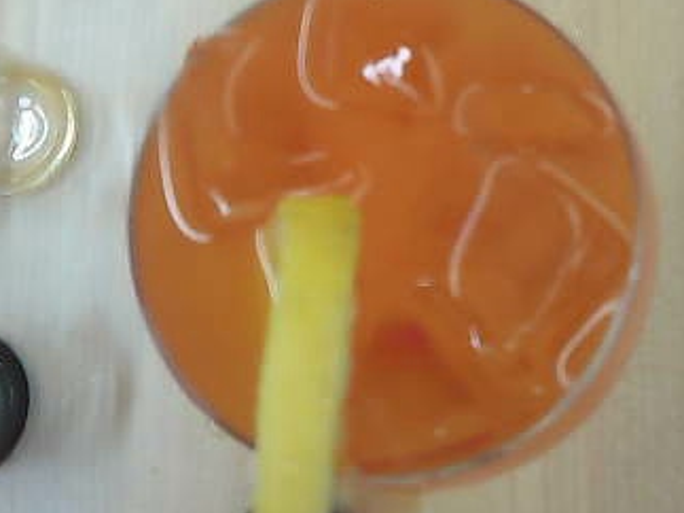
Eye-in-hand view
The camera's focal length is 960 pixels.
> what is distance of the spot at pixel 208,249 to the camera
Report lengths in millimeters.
114 mm.
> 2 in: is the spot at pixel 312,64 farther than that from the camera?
Yes.
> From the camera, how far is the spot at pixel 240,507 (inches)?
12.7 in.
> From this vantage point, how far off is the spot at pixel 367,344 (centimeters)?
11.0 cm.
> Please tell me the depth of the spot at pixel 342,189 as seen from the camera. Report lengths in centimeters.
11.2 cm.
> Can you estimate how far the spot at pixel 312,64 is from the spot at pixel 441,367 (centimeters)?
3.9 cm.
